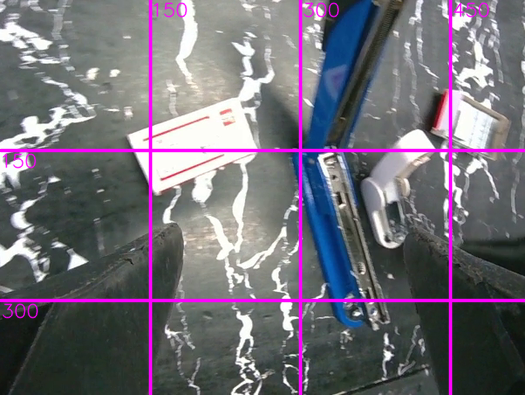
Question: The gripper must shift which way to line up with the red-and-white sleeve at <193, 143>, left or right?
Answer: Pretty sure it's left.

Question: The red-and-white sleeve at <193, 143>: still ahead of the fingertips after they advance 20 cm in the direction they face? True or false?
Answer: False

